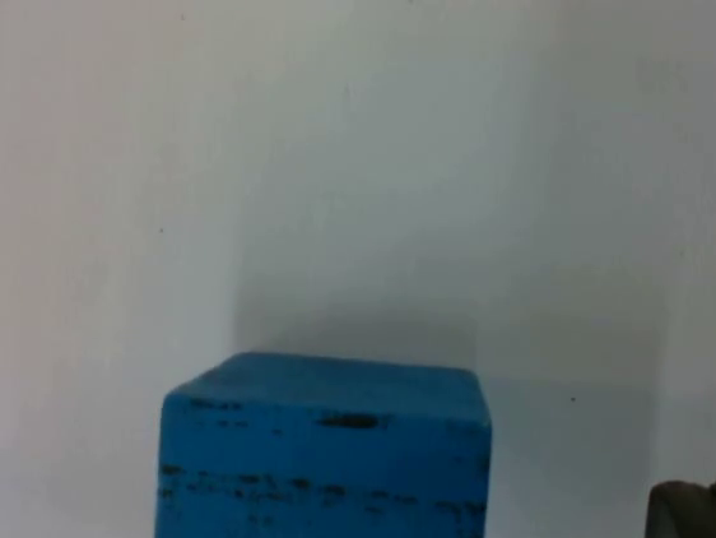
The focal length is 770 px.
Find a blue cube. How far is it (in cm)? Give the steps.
Location: (324, 481)
Opposite edges: (159, 482), (487, 482)
Apparent size = 487 - 159 = 328 px
Real size ~ 5.0 cm
Depth = focal length * real size / apparent size = 770 * 5.0 / 328 = 11.7 cm
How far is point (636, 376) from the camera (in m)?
0.166
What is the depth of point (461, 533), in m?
0.117
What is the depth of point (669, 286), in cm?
16.4
